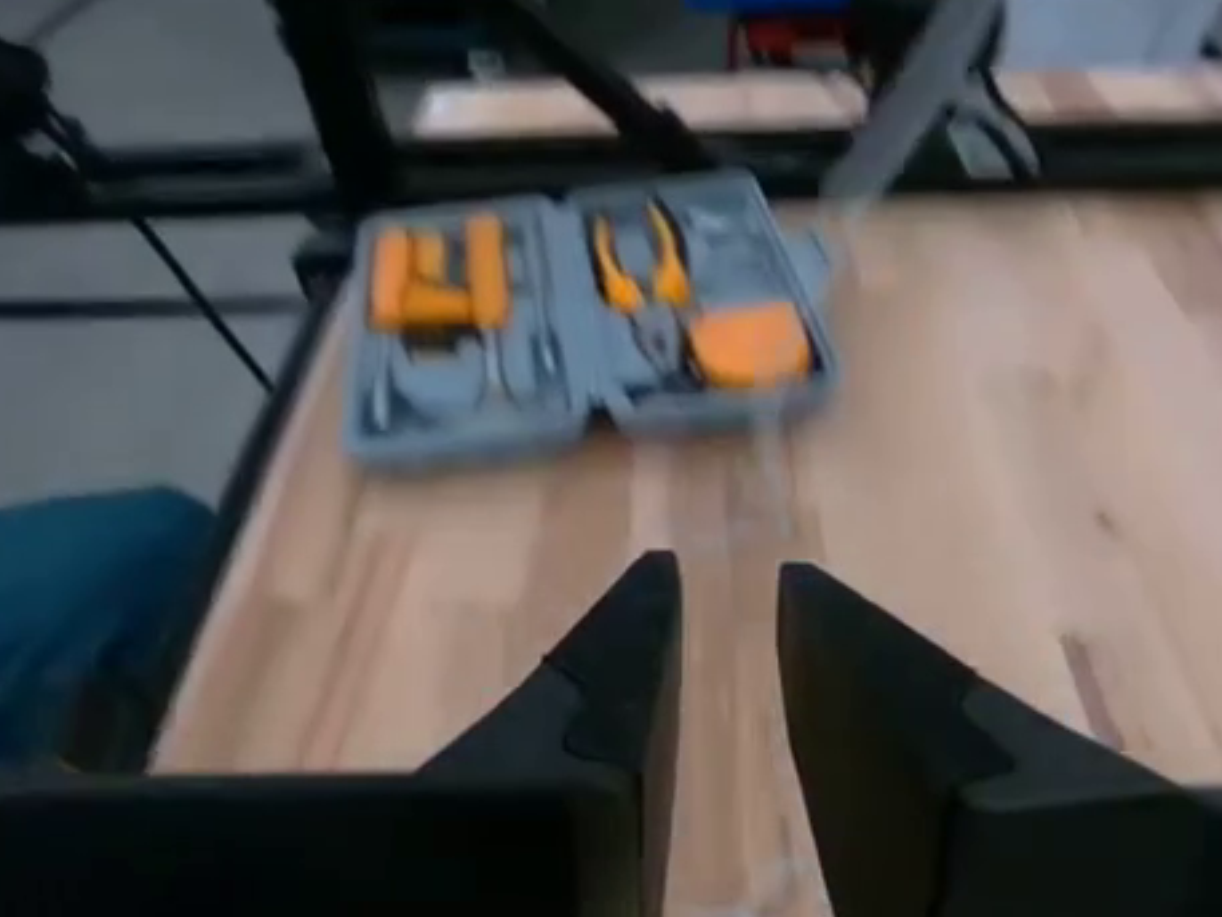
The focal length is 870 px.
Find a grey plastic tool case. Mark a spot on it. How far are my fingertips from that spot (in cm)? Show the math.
Where the fingertips would meet: pixel (734, 593), depth: about 10.9 cm
Grey plastic tool case: pixel (466, 426), depth: about 41.7 cm
Forward = object depth - fingertip depth = 41.7 - 10.9 = 30.8 cm
Right of the fingertips: about -9.9 cm
Down from the fingertips: about -2.8 cm
Straight-line distance = sqrt(forward^2 + right^2 + down^2) = sqrt(30.8^2 + (-9.9)^2 + (-2.8)^2) = 32.5 cm
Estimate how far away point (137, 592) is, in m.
0.513
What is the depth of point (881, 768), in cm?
7.1
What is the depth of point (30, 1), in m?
2.782
